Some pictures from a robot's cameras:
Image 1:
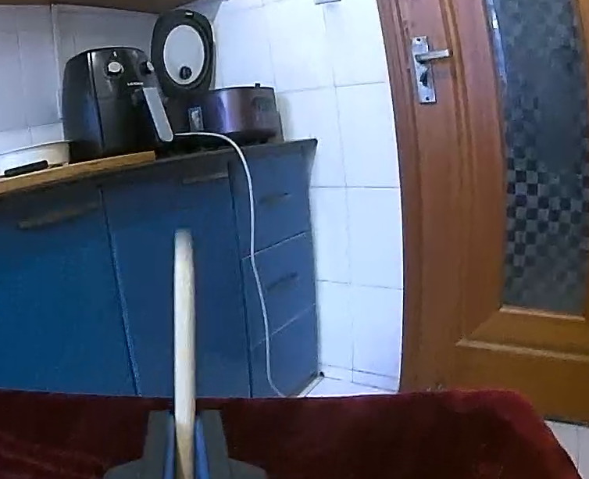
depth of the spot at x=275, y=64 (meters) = 1.42
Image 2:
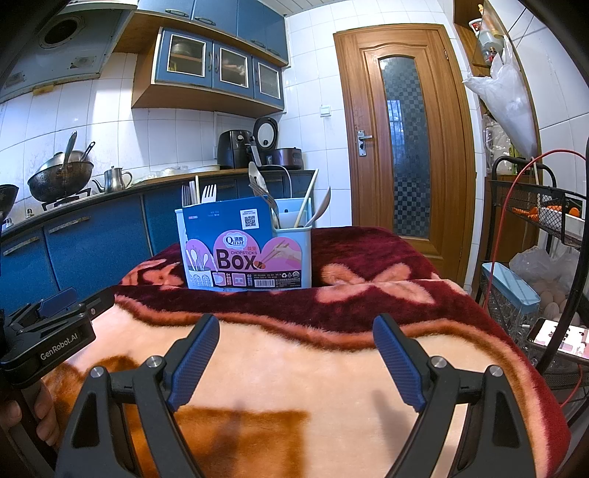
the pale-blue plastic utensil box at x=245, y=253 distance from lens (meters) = 0.28
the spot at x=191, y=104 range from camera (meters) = 1.07
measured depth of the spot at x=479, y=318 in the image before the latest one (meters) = 1.28
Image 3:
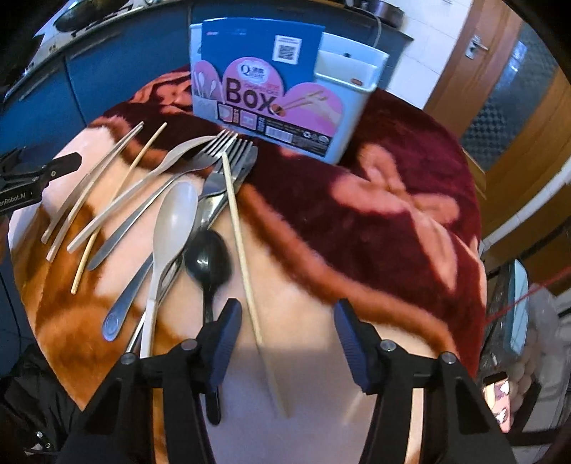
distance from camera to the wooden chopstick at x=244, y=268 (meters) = 0.13
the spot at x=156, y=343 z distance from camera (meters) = 0.10
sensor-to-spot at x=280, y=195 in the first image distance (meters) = 1.31
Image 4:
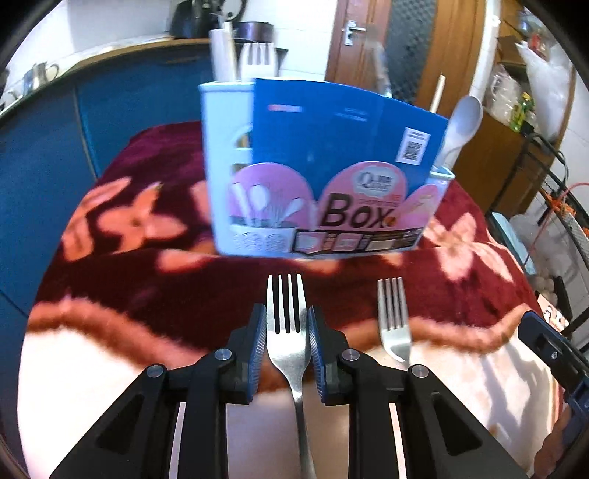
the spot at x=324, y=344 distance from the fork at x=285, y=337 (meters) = 0.03
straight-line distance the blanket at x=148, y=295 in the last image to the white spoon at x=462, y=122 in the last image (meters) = 0.28
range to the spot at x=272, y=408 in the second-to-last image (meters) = 0.10
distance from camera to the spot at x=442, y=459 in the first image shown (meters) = 0.30
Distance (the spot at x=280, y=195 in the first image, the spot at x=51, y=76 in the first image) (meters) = 0.74
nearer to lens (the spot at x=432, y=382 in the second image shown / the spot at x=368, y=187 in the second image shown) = spot at x=432, y=382 in the second image shown
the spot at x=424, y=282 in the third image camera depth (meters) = 0.14
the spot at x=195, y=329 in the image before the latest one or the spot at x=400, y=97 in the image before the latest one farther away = spot at x=400, y=97 in the image before the latest one
